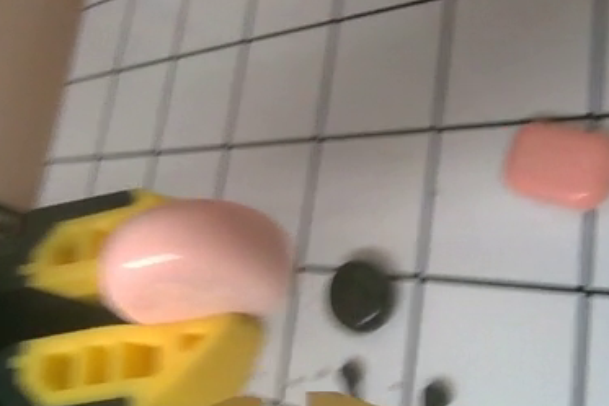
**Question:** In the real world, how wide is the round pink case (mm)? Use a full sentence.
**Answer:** A gripper closing on the round pink case needs an opening of about 30 mm.

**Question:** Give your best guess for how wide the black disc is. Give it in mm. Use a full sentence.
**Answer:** Side to side, the width of the black disc is about 43 mm.

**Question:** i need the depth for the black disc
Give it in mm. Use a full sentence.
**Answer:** The estimated depth of the black disc from the camera is 419 mm.

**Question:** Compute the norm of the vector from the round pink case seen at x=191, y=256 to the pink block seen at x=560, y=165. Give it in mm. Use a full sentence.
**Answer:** The round pink case seen at x=191, y=256 and the pink block seen at x=560, y=165 are 271 mm apart.

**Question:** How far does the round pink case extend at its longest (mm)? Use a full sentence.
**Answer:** The length of the round pink case is about 47 mm.

